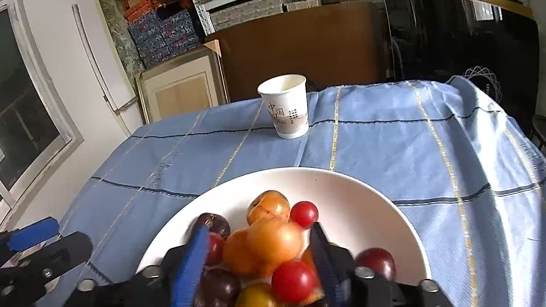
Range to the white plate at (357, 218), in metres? 0.200m
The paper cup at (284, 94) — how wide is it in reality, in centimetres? 5.9cm
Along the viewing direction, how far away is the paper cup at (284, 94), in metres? 0.306m
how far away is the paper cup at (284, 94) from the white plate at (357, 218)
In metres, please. 0.192m
